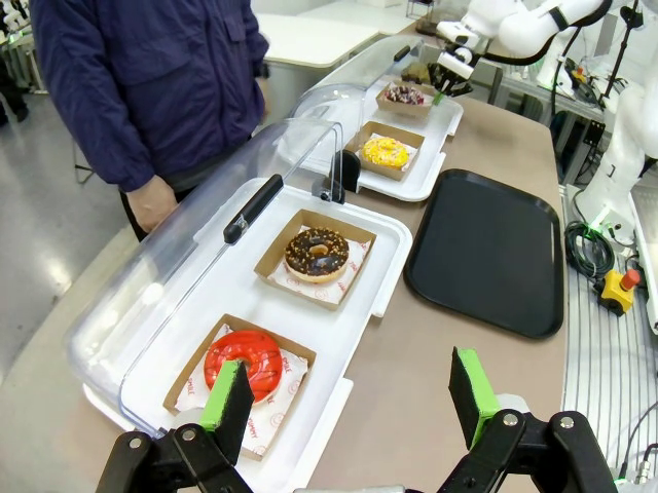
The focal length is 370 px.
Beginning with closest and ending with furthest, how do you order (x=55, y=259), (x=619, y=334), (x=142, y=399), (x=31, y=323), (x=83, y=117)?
(x=142, y=399) < (x=83, y=117) < (x=619, y=334) < (x=31, y=323) < (x=55, y=259)

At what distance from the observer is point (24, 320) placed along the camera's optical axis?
1.309m

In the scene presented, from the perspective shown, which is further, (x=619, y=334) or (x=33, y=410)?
(x=33, y=410)

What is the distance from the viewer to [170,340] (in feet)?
1.491

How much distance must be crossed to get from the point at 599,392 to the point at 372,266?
21.13 inches

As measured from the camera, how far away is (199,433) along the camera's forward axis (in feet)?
0.305

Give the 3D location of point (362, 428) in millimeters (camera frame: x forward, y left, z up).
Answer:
(398, -39, -205)

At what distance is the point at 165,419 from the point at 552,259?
65.7 centimetres

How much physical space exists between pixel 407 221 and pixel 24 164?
9.565 feet

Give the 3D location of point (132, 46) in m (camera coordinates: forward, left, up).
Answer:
(0.447, 0.297, 0.310)

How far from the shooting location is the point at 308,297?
1.600 ft

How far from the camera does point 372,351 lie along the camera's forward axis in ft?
1.523

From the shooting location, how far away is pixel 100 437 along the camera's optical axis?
1.189 feet

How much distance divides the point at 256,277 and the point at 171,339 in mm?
150

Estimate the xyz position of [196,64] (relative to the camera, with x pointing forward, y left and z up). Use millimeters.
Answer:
(536, 218, 311)

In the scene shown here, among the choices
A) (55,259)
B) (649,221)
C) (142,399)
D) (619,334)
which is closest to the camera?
(142,399)

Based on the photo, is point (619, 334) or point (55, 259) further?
point (55, 259)

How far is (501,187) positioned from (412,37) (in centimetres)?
45.0

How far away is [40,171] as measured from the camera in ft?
6.677

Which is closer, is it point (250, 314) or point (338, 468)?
point (338, 468)

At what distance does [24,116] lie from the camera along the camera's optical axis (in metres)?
2.549

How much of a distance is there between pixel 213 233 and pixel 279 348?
0.544 feet

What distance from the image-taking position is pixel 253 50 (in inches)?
27.60
